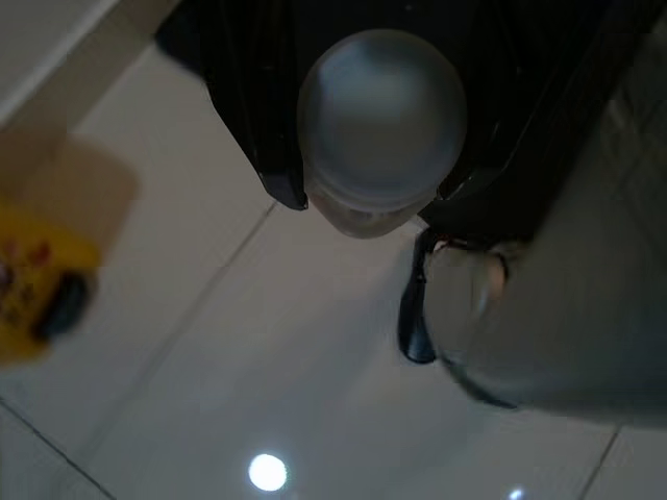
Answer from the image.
> The whitish round-ended bottle at (379, 116) and pixel (236, 290): which of them is farther from the lens?
Pixel (236, 290) is further.
> So how far away from us is pixel (10, 428) in this picture?
Its depth is about 0.570 metres.
> How far is it from pixel (584, 469) over to the whitish round-ended bottle at (379, 116)?
approx 0.657 metres
> Which is the more distant of pixel (493, 314) and pixel (480, 176)?
Pixel (493, 314) is further.
> How far are pixel (480, 176) and pixel (132, 373) from each other?
roughly 0.614 metres
> distance pixel (493, 314) and pixel (236, 290)
Best guess: 0.440 metres.
> Pixel (414, 242) closer than 1 metre to the lens?
yep
> What is the depth value of pixel (584, 469)?
About 0.552 metres from the camera.
